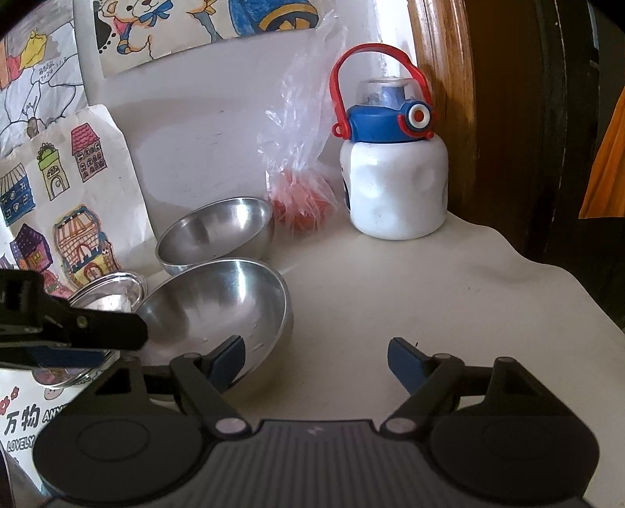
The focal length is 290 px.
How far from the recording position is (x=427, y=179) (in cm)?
24.3

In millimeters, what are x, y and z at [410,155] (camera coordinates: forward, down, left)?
(231, -102, -83)

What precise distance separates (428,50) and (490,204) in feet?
0.71

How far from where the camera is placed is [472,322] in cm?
18.9

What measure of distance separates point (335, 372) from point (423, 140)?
21.1 cm

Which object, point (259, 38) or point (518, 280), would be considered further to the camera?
point (259, 38)

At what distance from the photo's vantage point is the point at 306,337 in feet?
0.70

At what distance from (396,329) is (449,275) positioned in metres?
0.08

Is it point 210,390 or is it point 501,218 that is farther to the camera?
point 501,218

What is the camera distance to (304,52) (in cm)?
22.4

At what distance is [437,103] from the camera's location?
0.912ft

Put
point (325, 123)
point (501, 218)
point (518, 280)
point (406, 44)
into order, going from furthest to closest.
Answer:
1. point (501, 218)
2. point (406, 44)
3. point (325, 123)
4. point (518, 280)

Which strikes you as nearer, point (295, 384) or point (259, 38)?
point (295, 384)

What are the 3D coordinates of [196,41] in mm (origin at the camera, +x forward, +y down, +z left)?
(219, -250, 131)

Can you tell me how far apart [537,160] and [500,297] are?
0.33 meters

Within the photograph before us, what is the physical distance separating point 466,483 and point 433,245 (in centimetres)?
26.0

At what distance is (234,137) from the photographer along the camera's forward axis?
11.80 inches

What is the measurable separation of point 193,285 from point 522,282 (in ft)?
0.90

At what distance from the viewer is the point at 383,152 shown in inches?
9.31

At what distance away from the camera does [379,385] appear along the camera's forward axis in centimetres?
16.9

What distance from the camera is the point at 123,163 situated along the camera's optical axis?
25.4cm

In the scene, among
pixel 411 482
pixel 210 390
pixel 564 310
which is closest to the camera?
pixel 411 482

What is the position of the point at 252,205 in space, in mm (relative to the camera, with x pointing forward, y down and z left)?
(301, -71, 70)
